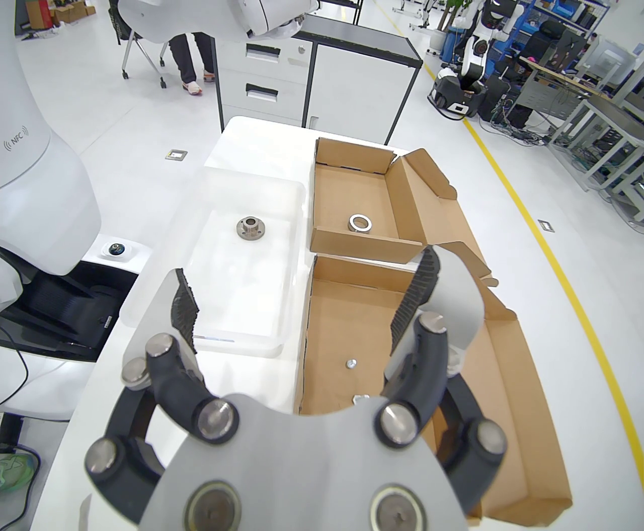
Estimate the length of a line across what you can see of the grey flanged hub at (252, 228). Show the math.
Physical size ≈ 5.4 cm
Edges: (236, 228), (264, 228)
Size in pixels = 264 - 236 = 28 px
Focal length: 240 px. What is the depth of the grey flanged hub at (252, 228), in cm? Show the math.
Depth = focal length × physical size / size in pixels = 240 × 5.4 / 28 = 46.3 cm
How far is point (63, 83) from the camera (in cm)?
208.2
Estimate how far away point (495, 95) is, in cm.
285.1
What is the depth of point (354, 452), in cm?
5.0
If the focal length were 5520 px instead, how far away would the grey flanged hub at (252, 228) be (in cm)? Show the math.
Depth = focal length × physical size / size in pixels = 5520 × 5.4 / 28 = 1064.6 cm
